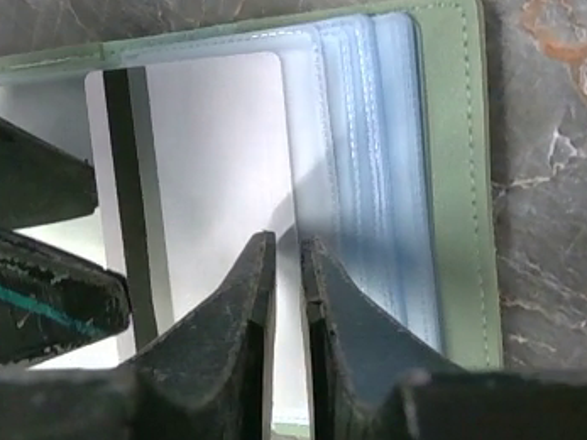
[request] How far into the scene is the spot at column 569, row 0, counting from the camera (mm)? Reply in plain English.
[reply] Seen from the camera, the spot at column 569, row 0 lies at a depth of 130 millimetres.
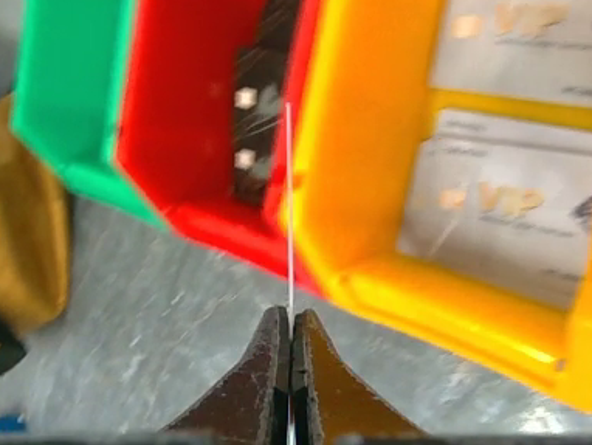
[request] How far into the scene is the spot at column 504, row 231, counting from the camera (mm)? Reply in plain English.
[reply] Seen from the camera, the spot at column 504, row 231 lies at a depth of 254 millimetres.
